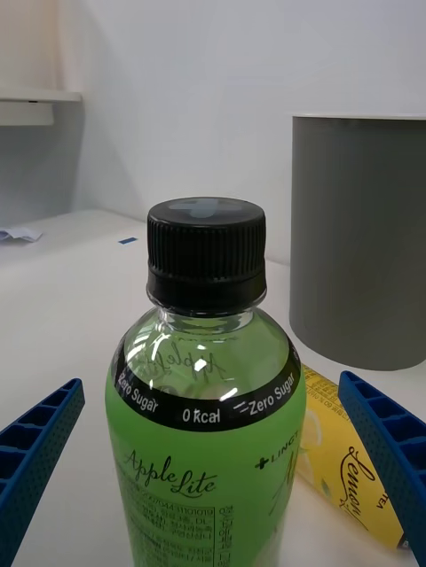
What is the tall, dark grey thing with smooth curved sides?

It looks like a plain grey cylindrical container, perhaps a bin.

Give the depth of the yellow-labelled bottle located at x=341, y=461 relative to the camera. A rough figure will do. Tell me briefly.

Around 197 mm.

What's the distance to point x=136, y=475 from the camera position? A rough figure will do. Tell me briefly.

That's 95 mm.

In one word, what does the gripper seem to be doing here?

Grasping

Which is at less depth: point x=165, y=251 or point x=327, y=438? Tell me briefly.

That's point x=165, y=251.

Can you see whether the green-labelled plastic bottle located at x=208, y=417 or the gray bin located at x=358, y=239 is farther from the camera? Tell me briefly.

The gray bin is deeper.

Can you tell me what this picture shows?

A green Apple Lite drink bottle with a black cap stands between two blue gripper fingers on a white surface, with a yellow lemon tea drink lying behind it next to a grey cylindrical container.

